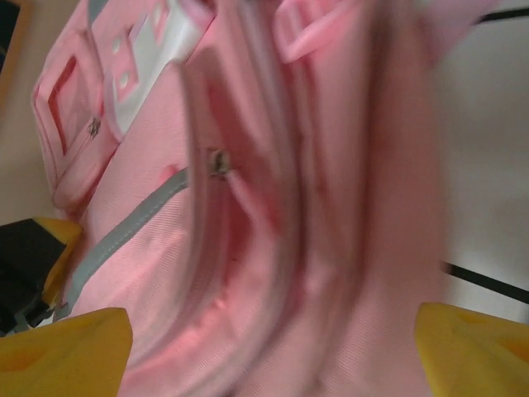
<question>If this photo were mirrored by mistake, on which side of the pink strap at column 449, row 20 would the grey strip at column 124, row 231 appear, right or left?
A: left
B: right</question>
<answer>B</answer>
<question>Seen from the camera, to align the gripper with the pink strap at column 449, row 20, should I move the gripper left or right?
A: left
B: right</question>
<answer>B</answer>
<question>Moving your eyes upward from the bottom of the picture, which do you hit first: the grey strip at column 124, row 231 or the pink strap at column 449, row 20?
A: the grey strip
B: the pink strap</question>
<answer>A</answer>
